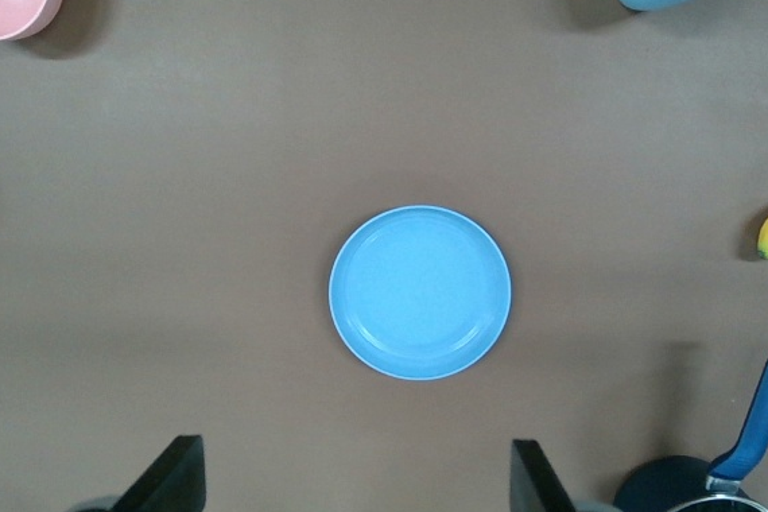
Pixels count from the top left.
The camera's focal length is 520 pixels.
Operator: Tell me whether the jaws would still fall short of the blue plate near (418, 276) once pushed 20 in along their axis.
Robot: No
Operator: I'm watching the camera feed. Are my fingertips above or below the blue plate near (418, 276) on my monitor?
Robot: Below
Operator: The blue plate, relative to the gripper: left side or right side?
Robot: Right
